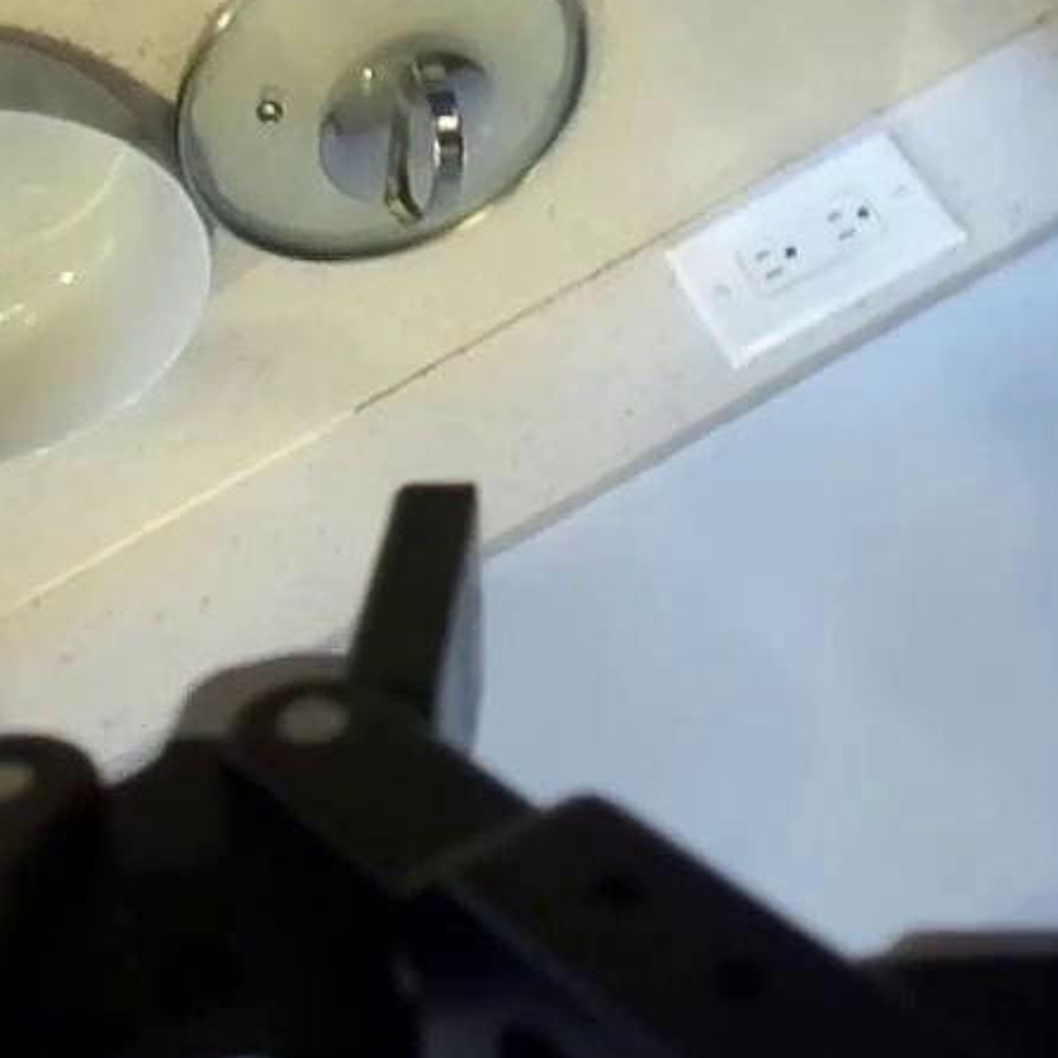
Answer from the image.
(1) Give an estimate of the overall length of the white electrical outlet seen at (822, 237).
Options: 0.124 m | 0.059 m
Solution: 0.124 m
